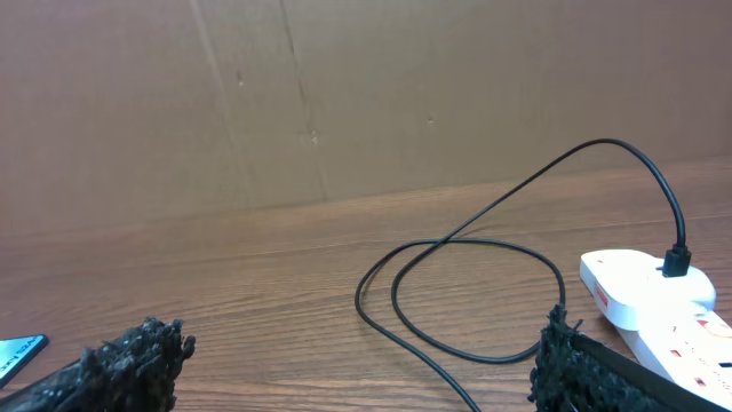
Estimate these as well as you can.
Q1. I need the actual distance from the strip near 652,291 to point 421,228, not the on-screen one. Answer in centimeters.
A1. 28.6 cm

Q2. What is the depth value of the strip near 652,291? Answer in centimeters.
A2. 26.8 cm

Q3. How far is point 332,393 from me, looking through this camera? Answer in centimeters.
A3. 30.6 cm

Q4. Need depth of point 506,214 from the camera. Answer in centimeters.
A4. 51.2 cm

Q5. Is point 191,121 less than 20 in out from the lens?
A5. no

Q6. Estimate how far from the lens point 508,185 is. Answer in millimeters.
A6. 589 mm

